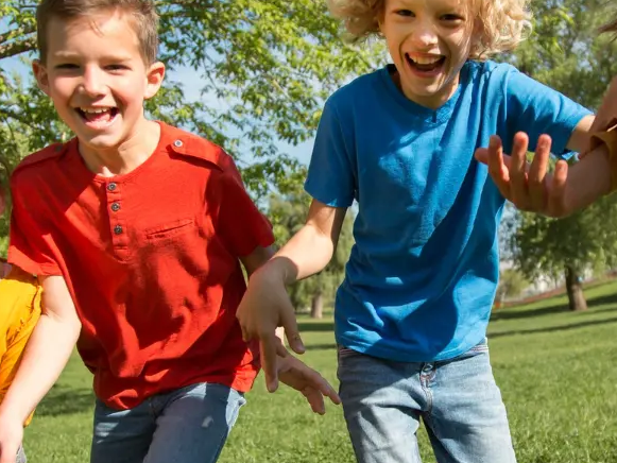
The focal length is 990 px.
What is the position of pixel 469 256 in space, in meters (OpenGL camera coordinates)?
(0.53, -0.08, -3.24)

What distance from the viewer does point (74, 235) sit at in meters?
3.36

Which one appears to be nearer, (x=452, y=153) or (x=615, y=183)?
(x=615, y=183)

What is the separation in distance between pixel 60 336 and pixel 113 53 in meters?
0.91

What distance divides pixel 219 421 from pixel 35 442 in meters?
9.06

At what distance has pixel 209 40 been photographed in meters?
14.9

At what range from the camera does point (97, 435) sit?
343cm

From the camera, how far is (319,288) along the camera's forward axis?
63592 mm

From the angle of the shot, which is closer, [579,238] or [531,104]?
[531,104]

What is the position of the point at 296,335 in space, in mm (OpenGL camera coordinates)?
(-32, -291, -2790)

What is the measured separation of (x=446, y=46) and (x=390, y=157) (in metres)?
0.39

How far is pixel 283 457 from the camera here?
687 cm

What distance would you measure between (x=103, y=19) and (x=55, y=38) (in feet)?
0.52

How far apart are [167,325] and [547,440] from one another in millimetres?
3315

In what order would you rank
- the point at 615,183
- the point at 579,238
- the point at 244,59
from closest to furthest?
the point at 615,183, the point at 244,59, the point at 579,238

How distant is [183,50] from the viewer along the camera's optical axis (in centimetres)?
1487

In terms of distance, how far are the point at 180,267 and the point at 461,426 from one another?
3.54 feet

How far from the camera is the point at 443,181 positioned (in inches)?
124

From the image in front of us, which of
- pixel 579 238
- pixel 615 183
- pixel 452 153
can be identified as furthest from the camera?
pixel 579 238

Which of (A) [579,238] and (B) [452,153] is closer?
(B) [452,153]

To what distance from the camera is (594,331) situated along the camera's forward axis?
79.2ft

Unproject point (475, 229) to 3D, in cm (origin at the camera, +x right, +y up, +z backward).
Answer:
(55, 1, -323)

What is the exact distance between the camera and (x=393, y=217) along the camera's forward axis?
3.15 m
